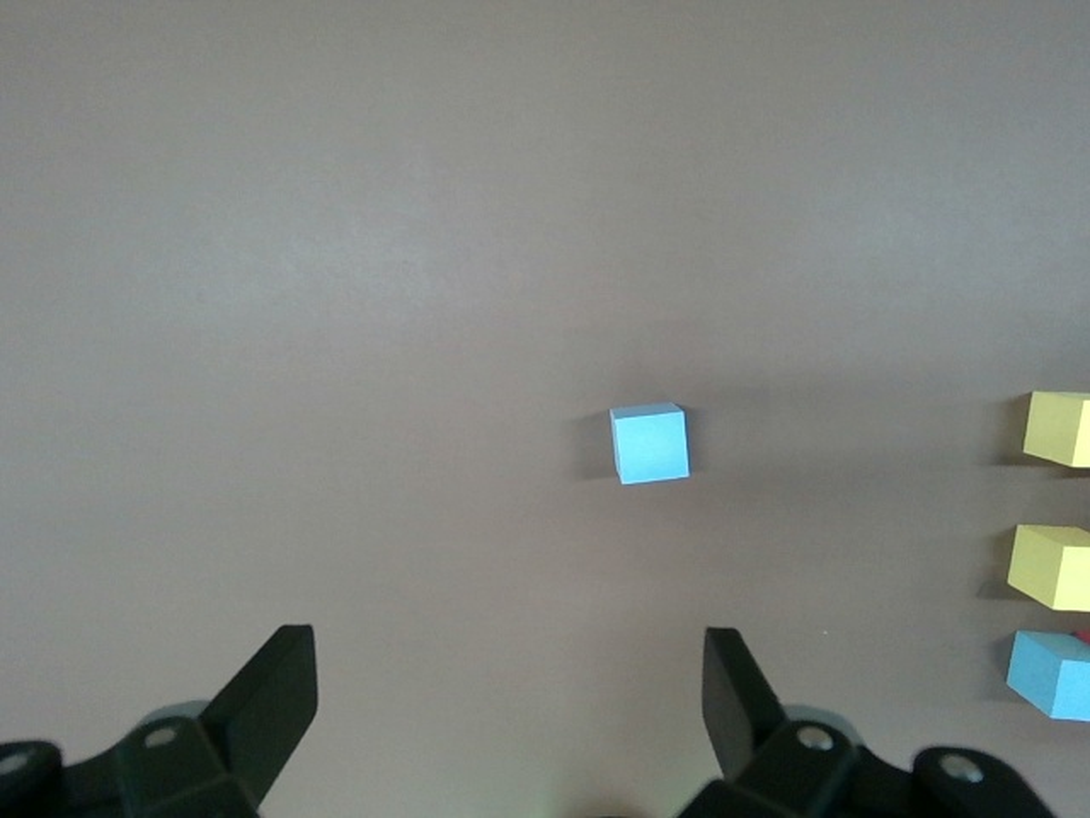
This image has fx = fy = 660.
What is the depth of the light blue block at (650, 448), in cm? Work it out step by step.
Real size ≈ 6.5 cm
Edges: (646, 406), (654, 479)
Size in pixels = √((654 - 646)² + (479 - 406)²) = 73 px
Distance from the camera = focal length · real size / size in pixels = 660 · 6.5 / 73 = 58.8 cm
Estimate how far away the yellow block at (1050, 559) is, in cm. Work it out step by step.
Real size ≈ 7.5 cm
Edges: (1048, 605), (1052, 527)
Size in pixels = √((1052 - 1048)² + (605 - 527)²) = 78 px
Distance from the camera = focal length · real size / size in pixels = 660 · 7.5 / 78 = 63.5 cm
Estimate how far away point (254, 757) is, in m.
0.12
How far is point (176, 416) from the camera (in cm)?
63.8
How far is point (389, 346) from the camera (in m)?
0.63
